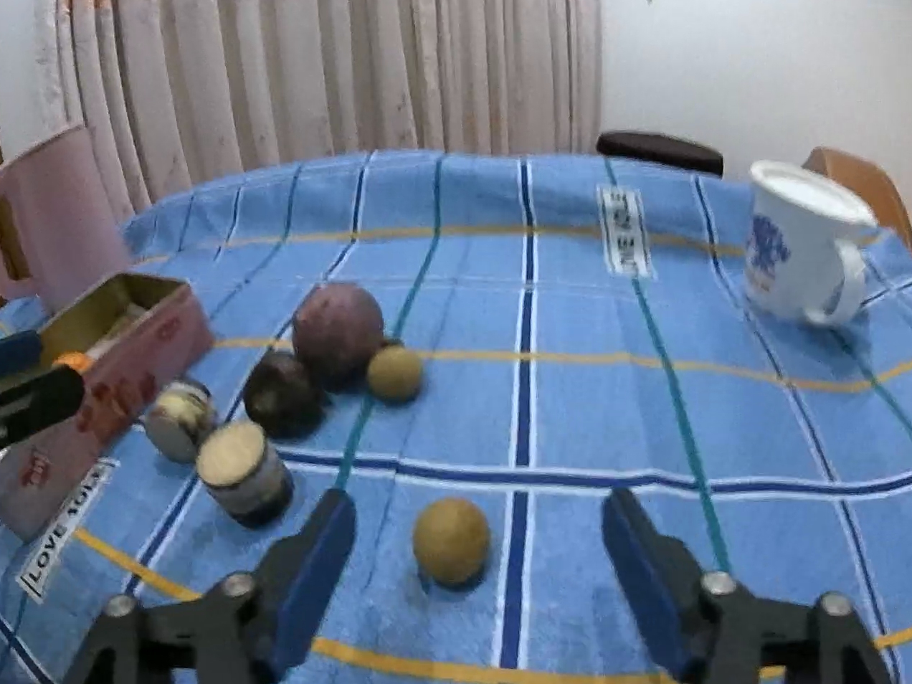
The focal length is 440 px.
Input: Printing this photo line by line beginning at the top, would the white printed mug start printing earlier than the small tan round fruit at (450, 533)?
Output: yes
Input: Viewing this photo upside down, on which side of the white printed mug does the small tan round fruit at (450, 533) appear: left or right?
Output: right
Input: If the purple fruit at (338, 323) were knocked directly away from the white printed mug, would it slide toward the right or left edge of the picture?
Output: left
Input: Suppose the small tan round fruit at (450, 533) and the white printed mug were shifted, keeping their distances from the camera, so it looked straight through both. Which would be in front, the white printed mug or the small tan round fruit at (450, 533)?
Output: the small tan round fruit
